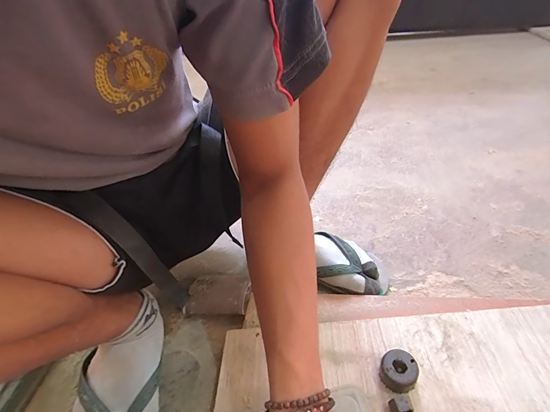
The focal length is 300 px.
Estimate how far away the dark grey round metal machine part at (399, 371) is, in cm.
34.7
